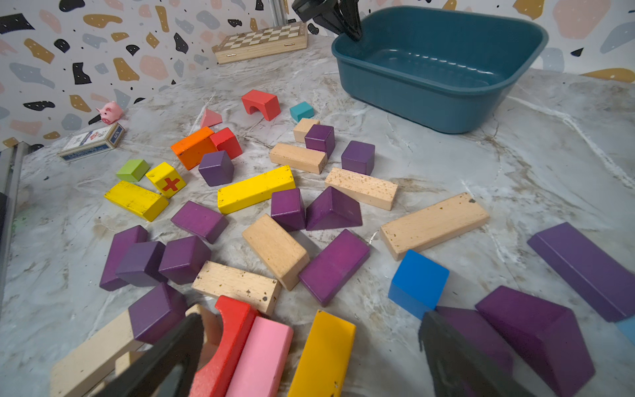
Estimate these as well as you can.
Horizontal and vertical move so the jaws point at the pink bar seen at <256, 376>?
left 37 mm, then down 73 mm
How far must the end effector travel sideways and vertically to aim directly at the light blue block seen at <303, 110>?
left 19 mm, then up 44 mm
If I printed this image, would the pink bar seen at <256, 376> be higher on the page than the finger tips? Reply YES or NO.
NO
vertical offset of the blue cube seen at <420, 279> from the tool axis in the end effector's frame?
down 28 mm
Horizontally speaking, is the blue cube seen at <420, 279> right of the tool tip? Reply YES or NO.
YES
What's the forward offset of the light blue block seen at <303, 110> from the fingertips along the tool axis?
312 mm
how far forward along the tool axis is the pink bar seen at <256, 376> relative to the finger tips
17 mm
